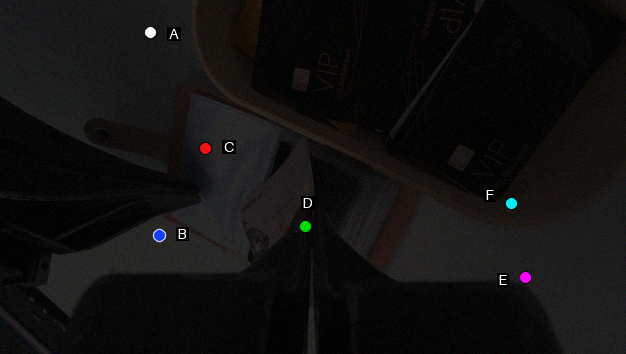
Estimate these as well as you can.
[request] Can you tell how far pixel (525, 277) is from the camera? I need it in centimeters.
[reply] 18 centimetres
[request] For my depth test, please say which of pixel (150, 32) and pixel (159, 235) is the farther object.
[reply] Pixel (159, 235)
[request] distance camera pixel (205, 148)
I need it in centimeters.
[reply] 20 centimetres
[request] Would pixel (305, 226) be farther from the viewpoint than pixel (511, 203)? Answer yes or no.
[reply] No
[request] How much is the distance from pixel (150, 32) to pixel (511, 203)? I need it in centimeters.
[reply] 23 centimetres
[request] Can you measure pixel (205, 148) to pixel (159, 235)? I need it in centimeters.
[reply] 9 centimetres
